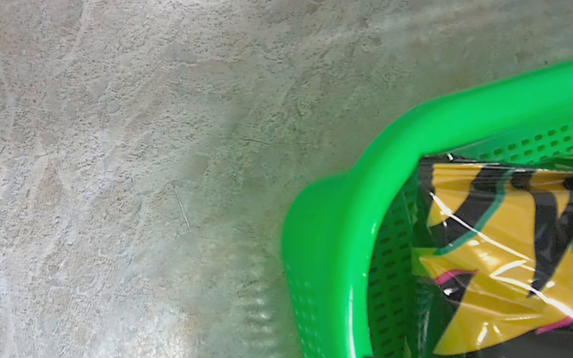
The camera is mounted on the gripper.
<question>Estimate the distance from the camera to the spot at pixel (187, 55). Roughly is fine.</question>
<answer>9 inches</answer>
<question>Which is closer to the camera if you compare the spot at pixel (549, 147) and the spot at pixel (87, 180)?</question>
<answer>The spot at pixel (87, 180)</answer>
<question>depth from camera for the spot at pixel (252, 54)
Roughly is fine.</question>
<answer>9 inches</answer>
<question>what is distance of the spot at pixel (120, 233) to the camera
Roughly is fine.</question>
<answer>8 inches</answer>
<question>how far away is the spot at pixel (549, 147) from the spot at pixel (120, 233)
Roughly is fine.</question>
<answer>11 inches</answer>
<question>how far is the spot at pixel (252, 54) from the spot at pixel (507, 186) in real life
Roughly is fine.</question>
<answer>5 inches</answer>
<question>Not the pixel distance, the real one: how far is the spot at pixel (130, 242) from the spot at pixel (187, 55)? Roughly is fine.</question>
<answer>4 inches</answer>
